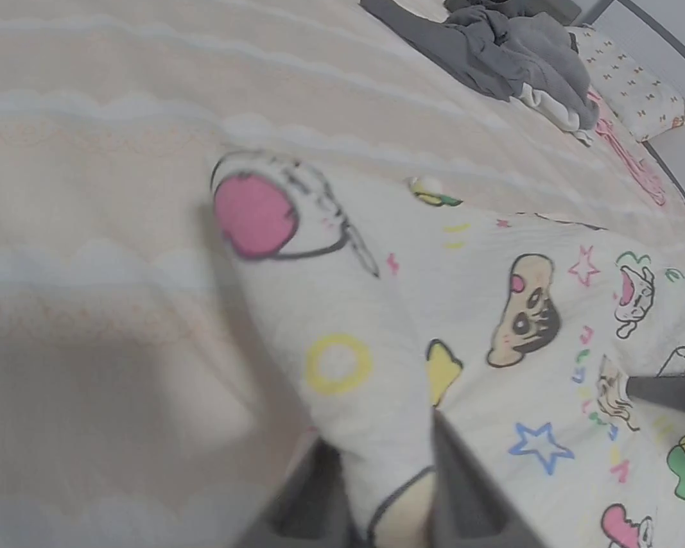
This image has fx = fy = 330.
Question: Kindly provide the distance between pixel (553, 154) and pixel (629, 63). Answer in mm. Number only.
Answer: 1351

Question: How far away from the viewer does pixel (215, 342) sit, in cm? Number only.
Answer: 10.3

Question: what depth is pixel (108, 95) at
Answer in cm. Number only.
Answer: 12.5

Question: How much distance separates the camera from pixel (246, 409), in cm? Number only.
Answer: 9.7

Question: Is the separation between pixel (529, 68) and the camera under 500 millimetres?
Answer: yes

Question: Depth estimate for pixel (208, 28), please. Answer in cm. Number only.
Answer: 17.5

